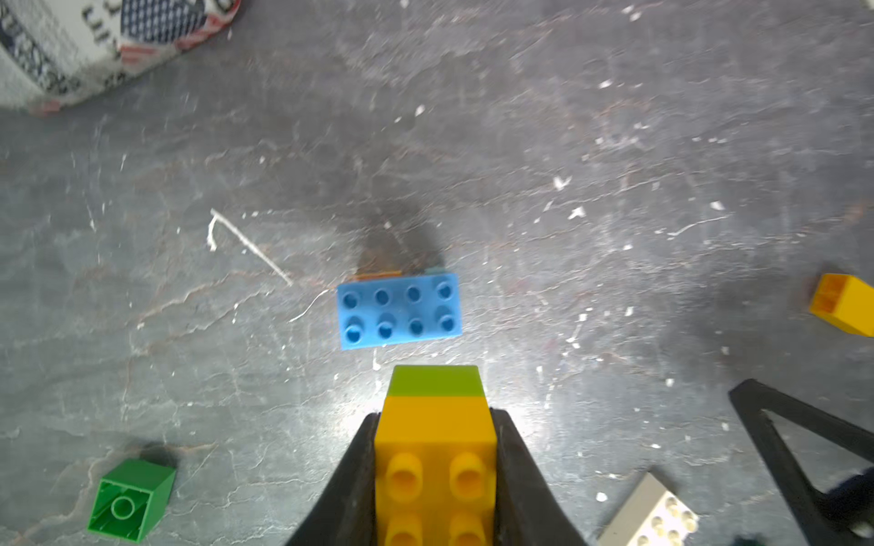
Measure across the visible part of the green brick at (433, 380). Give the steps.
Real span ≈ 2.9 cm
Edge pixels: (391, 380), (480, 381)
Apparent span = √((480 - 391)² + (381 - 380)²) = 89 px
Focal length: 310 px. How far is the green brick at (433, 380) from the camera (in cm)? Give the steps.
Distance = focal length × real span / apparent span = 310 × 2.9 / 89 = 10.1 cm
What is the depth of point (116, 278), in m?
0.20
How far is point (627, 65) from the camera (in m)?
0.22
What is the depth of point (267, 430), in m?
0.21
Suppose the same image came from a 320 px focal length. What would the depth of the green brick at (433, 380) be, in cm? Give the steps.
Distance = focal length × real span / apparent span = 320 × 2.9 / 89 = 10.4 cm
